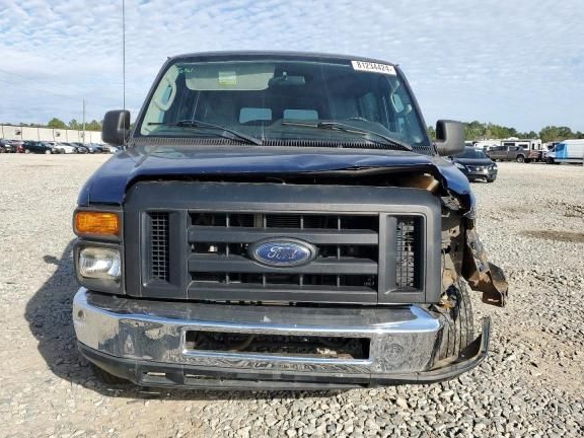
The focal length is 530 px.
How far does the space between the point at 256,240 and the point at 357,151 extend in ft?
3.38

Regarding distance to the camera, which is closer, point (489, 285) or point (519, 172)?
point (489, 285)

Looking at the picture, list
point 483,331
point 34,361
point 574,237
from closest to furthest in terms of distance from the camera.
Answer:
point 483,331, point 34,361, point 574,237

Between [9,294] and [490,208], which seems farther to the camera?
[490,208]

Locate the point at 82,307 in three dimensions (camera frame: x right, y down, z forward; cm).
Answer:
(-102, 43, 254)

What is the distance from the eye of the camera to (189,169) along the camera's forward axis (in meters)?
2.52

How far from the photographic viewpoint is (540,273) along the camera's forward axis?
6.40 m

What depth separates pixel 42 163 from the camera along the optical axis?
1219 inches

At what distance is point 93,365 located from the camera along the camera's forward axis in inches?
118

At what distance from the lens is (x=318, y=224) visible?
2.50 m

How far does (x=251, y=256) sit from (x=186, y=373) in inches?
24.5

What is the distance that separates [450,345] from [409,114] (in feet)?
6.13

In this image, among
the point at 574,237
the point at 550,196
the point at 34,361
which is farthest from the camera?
the point at 550,196

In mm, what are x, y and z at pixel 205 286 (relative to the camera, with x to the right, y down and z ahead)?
(-407, 317, 2456)

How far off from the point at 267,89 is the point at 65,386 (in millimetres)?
2418

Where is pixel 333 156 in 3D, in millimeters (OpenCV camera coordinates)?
(214, -326, 2759)

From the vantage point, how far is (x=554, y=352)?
3.98 metres

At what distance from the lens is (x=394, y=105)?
3.90 meters

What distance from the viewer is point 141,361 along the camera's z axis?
2417 mm

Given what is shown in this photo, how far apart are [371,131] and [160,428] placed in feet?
7.31

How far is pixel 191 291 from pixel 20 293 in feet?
11.2

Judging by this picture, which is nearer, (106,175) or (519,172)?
(106,175)

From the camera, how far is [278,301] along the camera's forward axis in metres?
2.45
